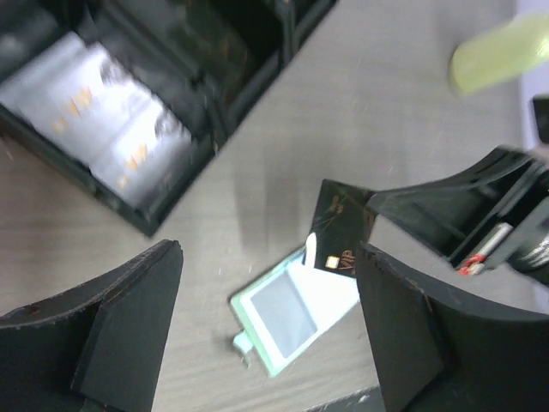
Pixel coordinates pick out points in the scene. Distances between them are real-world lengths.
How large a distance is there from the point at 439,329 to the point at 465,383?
0.01 m

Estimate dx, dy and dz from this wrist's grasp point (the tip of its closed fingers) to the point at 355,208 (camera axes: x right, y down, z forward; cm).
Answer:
(7.1, -1.8, 13.7)

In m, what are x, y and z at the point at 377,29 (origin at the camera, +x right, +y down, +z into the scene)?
(0.147, -0.256, 0.480)

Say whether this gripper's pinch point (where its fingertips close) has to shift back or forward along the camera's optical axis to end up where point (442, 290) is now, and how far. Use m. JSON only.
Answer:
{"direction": "back", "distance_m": 0.062}

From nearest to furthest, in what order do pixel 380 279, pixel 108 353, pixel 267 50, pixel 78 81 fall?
pixel 108 353 → pixel 380 279 → pixel 78 81 → pixel 267 50

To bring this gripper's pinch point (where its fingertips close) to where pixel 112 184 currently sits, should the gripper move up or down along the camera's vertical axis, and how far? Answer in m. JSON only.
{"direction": "up", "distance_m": 0.039}

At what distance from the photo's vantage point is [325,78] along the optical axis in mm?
429

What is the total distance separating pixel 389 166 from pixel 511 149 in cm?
21.7

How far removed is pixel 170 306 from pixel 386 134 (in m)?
0.42

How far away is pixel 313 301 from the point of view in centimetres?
39.4

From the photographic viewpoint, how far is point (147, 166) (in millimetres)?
311

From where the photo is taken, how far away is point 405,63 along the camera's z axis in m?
0.50

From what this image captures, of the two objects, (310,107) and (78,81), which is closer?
(78,81)

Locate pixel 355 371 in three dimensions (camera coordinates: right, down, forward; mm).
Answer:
(102, 208, 427)

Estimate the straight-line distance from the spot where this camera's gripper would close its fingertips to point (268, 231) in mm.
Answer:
230

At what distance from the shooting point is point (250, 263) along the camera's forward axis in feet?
1.21

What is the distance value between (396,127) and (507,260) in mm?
272

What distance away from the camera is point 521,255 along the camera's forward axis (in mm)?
254

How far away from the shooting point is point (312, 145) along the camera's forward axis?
0.41 metres

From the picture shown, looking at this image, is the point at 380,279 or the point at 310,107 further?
the point at 310,107

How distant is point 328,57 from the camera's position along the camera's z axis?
434mm

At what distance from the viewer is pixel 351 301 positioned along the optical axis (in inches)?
16.77

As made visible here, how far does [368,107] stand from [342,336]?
0.30m

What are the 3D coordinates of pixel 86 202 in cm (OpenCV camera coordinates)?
(-16.8, -0.4, 29.7)

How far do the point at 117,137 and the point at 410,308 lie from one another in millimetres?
283

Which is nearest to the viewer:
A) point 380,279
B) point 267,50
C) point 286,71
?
point 380,279

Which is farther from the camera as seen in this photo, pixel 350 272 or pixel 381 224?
pixel 381 224
